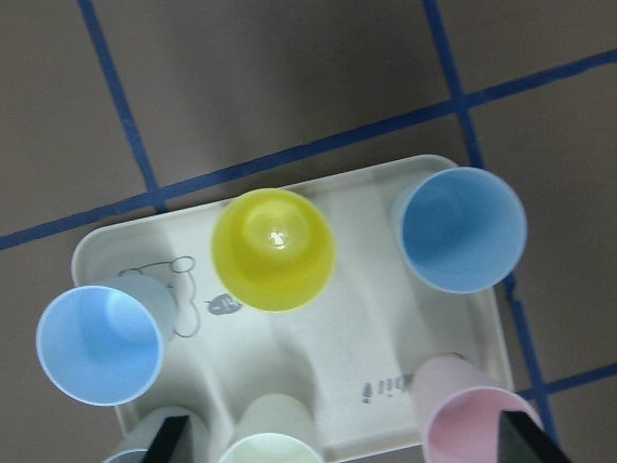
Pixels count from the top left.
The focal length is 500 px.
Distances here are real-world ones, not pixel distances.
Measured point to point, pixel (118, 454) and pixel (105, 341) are 82 mm apart.
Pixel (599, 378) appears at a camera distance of 408 mm.
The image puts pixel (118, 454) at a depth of 325 mm.
